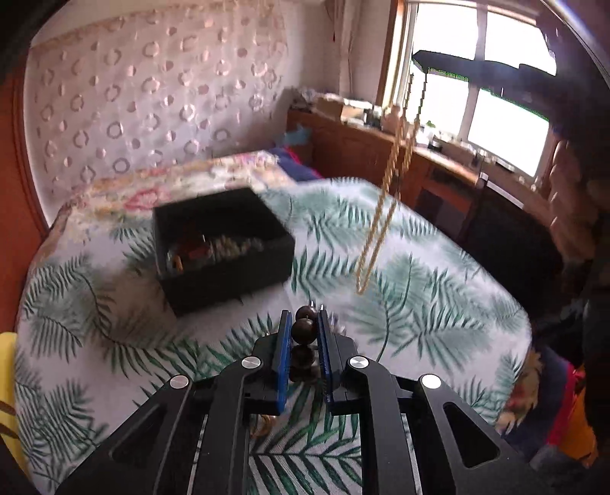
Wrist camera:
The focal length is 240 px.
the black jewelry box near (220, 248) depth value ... 0.25m
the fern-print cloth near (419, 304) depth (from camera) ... 0.24m
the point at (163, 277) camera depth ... 0.16m
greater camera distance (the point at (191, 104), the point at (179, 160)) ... the point at (179, 160)
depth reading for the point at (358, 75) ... 1.59m
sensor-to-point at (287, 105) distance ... 1.90m
